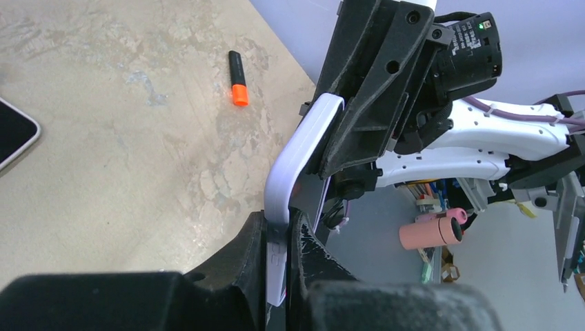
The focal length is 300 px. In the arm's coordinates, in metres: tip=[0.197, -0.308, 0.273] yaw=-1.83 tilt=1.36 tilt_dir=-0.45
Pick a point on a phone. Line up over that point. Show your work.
Phone: at (18, 127)
Spot straight below the gripper: (125, 269)
Gap right in the picture ≈ -0.129 m
Gap up in the picture ≈ 0.119 m
Picture right, in the arm's axes = (cos(yaw), sin(yaw)) = (cos(-1.83), sin(-1.83)) = (-0.256, -0.967)
Picture up, in the arm's axes = (-sin(yaw), cos(yaw)) = (0.967, -0.256)
Move = gap right × picture right + gap up × picture up = -0.129 × (-0.256, -0.967) + 0.119 × (0.967, -0.256) = (0.148, 0.094) m
Target = tip + move = (0.197, -0.308) + (0.148, 0.094) = (0.345, -0.214) m
Distance to move = √(0.148² + 0.094²) = 0.175 m
Lined up before moving (within 0.02 m)? 0.175 ≥ 0.02, so no
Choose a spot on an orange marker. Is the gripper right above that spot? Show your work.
Orange marker: at (236, 68)
Spot straight below the gripper: (125, 269)
Gap right in the picture ≈ 0.095 m
Gap up in the picture ≈ 0.346 m
Picture right, in the arm's axes = (cos(yaw), sin(yaw)) = (cos(-1.83), sin(-1.83)) = (-0.256, -0.967)
Picture up, in the arm's axes = (-sin(yaw), cos(yaw)) = (0.967, -0.256)
Move = gap right × picture right + gap up × picture up = 0.095 × (-0.256, -0.967) + 0.346 × (0.967, -0.256) = (0.310, -0.180) m
Target = tip + move = (0.197, -0.308) + (0.310, -0.180) = (0.507, -0.488) m
Distance to move = √(0.310² + (-0.180)²) = 0.358 m
Lined up (within 0.02 m)? 0.358 ≥ 0.02, so no
